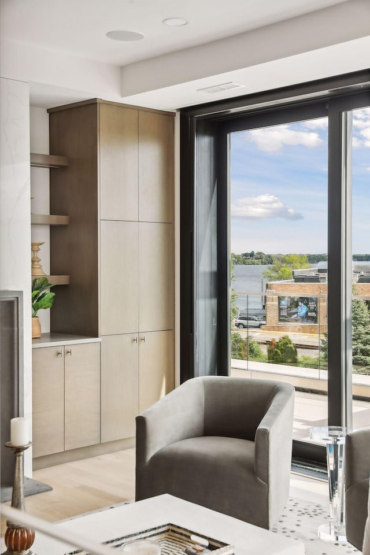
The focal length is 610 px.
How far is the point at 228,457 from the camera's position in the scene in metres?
2.50

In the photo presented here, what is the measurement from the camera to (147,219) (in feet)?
12.9

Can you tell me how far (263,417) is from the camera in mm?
2576

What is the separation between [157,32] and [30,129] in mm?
1222

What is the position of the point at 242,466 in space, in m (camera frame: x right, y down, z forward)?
(0.23, 0.76, 2.45)

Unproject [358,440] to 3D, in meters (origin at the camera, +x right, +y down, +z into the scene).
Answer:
(0.64, 0.61, 2.27)

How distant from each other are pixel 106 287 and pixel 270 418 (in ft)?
5.12

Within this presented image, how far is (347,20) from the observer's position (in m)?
2.62

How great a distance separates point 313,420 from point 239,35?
2122 mm

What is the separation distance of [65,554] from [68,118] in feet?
9.21

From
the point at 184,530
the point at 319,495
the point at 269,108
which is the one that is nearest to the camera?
the point at 184,530

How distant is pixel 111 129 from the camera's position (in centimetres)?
374

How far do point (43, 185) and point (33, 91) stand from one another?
2.20 ft

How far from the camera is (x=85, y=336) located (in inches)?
148

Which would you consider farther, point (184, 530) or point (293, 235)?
point (293, 235)

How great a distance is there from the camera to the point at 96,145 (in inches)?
145

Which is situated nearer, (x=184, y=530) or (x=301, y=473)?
(x=184, y=530)

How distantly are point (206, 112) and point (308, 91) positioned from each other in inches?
29.8

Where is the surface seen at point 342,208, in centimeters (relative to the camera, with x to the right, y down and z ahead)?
(84, -37, 326)

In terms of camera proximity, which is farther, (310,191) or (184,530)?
(310,191)

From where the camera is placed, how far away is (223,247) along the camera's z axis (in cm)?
393

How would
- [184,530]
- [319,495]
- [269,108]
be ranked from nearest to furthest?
1. [184,530]
2. [319,495]
3. [269,108]

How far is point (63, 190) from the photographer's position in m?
3.90
